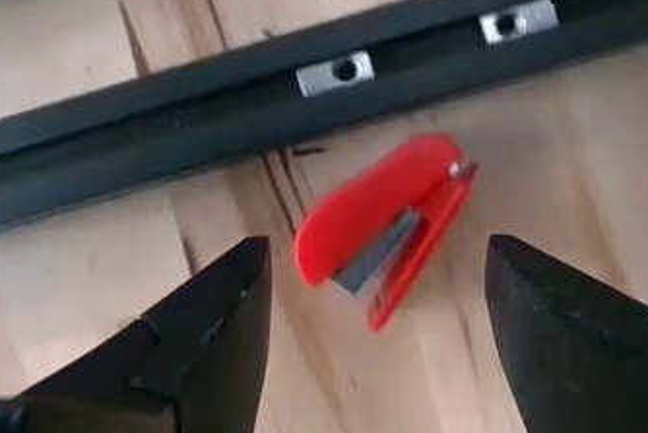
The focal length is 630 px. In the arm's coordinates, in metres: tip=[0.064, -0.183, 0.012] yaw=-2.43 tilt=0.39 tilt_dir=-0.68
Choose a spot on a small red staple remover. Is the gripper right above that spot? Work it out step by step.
Small red staple remover: at (369, 235)
Spot straight below the gripper: (387, 247)
Error right in the picture ~ -0.004 m
Error up in the picture ~ 0.002 m
Picture right, in the arm's axes = (cos(yaw), sin(yaw)) = (cos(-2.43), sin(-2.43)) = (-0.757, -0.653)
Picture up, in the arm's axes = (-sin(yaw), cos(yaw)) = (0.653, -0.757)
Move = error right * picture right + error up * picture up = -0.004 * (-0.757, -0.653) + 0.002 * (0.653, -0.757) = (0.004, 0.001) m
Target = tip + move = (0.064, -0.183) + (0.004, 0.001) = (0.068, -0.182) m
Distance to move = sqrt(0.004**2 + 0.001**2) = 0.004 m
Lined up (within 0.02 m)? 0.004 < 0.02, so yes
